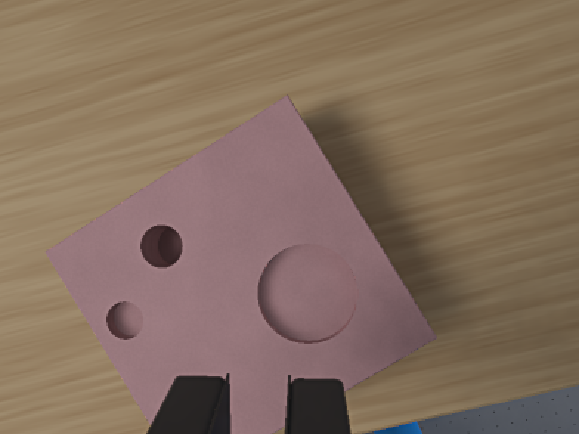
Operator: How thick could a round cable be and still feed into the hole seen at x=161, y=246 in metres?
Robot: 0.017 meters
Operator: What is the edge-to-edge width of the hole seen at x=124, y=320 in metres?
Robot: 0.015 meters
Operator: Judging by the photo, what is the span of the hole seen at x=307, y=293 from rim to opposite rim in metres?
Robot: 0.039 meters
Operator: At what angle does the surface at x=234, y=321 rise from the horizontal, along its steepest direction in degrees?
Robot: 0°
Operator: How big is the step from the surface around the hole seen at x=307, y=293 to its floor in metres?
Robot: 0.006 meters
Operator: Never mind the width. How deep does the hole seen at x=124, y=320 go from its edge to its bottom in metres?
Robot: 0.006 meters
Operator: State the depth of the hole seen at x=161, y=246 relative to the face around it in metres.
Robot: 0.019 meters
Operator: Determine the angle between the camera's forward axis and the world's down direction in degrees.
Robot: 5°
